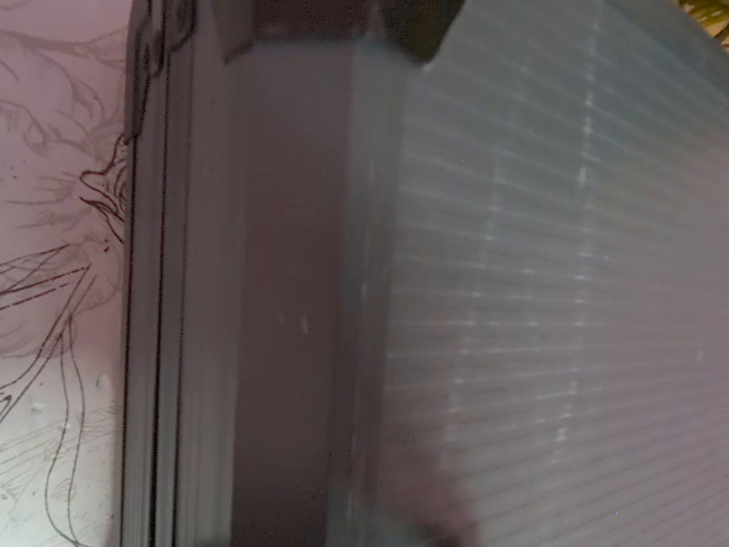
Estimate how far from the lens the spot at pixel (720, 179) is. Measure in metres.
around 0.156 metres
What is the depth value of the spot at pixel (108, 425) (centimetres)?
around 13.6 centimetres
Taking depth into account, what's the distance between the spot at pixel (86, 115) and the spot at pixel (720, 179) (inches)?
around 7.5 inches
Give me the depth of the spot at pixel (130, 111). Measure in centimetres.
around 12.8 centimetres
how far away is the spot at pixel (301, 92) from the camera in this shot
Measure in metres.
around 0.065 metres
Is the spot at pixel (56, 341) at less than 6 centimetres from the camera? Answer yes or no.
no
